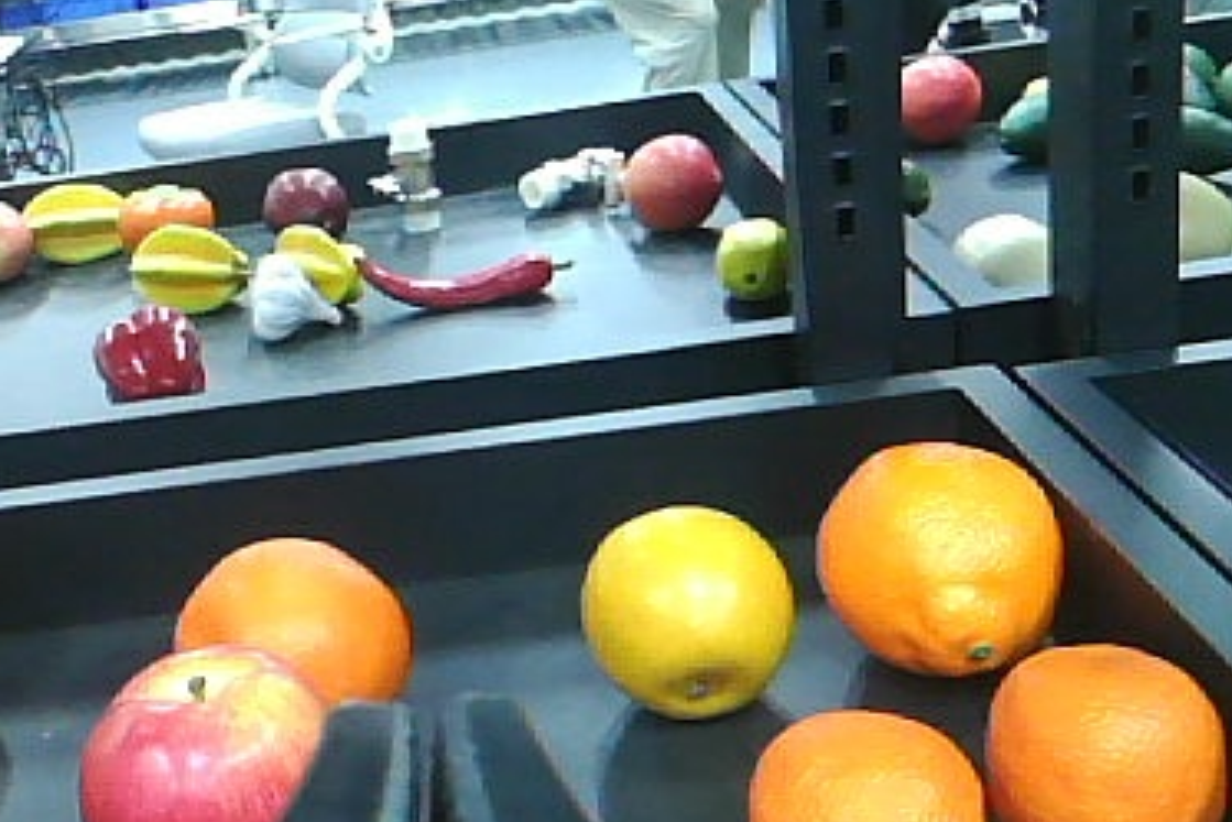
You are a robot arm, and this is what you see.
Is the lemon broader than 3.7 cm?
yes
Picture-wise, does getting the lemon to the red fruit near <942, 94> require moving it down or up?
up
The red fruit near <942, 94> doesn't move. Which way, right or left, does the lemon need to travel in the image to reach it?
right
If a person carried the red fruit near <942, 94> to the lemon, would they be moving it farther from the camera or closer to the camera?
closer
